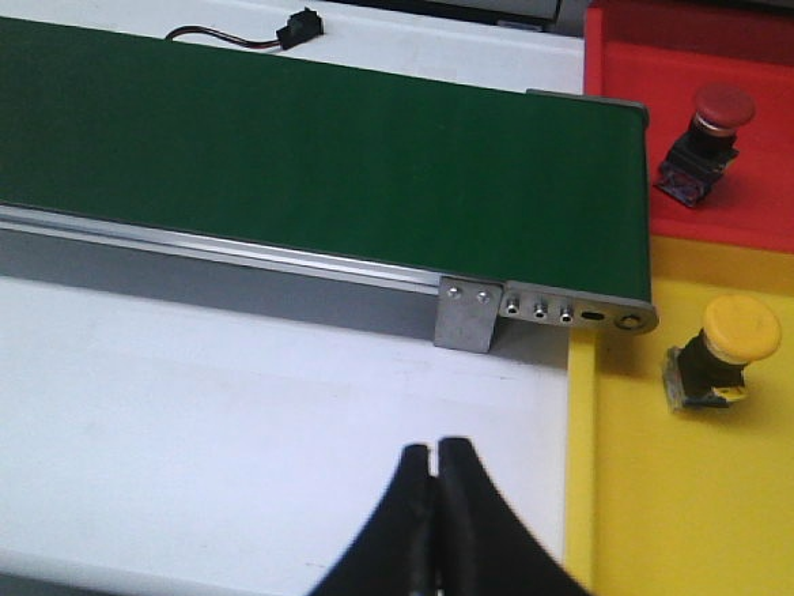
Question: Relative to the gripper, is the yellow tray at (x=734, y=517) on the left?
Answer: no

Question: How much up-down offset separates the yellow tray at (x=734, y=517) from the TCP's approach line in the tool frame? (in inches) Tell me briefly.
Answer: Just 6.1 inches down.

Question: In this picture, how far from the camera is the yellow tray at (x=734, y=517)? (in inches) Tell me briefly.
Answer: 13.9 inches or so.

